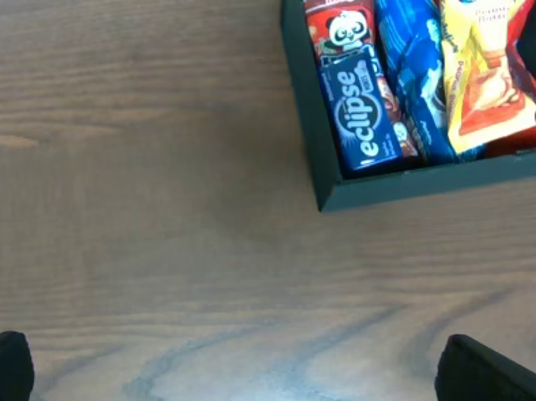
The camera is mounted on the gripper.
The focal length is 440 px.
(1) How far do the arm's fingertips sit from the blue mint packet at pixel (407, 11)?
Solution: Roughly 0.312 m.
